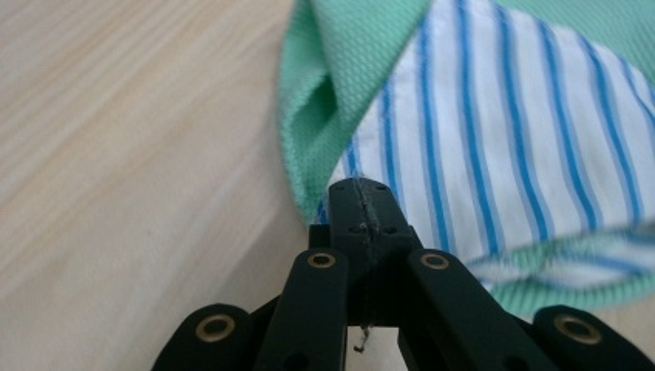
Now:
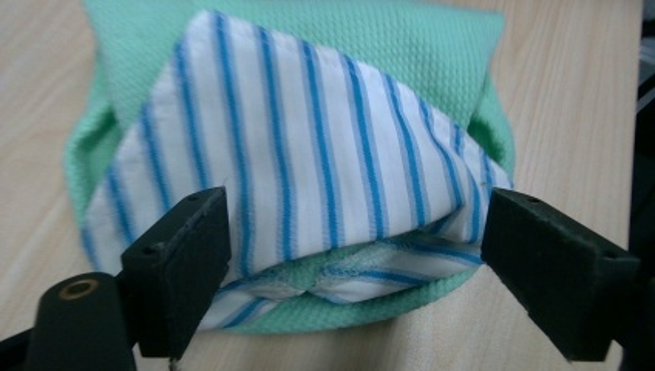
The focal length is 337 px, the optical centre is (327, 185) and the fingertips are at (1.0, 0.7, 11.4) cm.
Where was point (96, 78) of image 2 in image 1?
[290, 49]
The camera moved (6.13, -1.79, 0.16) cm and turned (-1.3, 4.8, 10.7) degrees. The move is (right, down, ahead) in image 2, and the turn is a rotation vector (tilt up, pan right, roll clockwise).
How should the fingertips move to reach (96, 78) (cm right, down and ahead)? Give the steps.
Match in image 1: (290, 49)
Lens distortion: small
Without the rotation = (290, 49) rotated by (1.3, -4.8, -10.7) degrees = (235, 50)
Parallax in x = 235 - 96 = 139 px
Pixels from centre = 235 - 327 = -92 px
Depth = (focal length * move right - pixels from centre * move ahead) / parallax = (337 * 6.13 - (-92) * 0.16) / 139 = (2065.81 - (-14.72)) / 139 = 2080.53 / 139 = 15.0 cm
Right of the camera ≈ -10.4 cm
Down from the camera ≈ -4.9 cm
Offset = (right, down, depth) - fingertips = (-10.4, -4.9, 15.0) - (1.0, 0.7, 11.4) = (-11.4, -5.6, 3.6) cm
Would the fingertips close on that exact spot? no
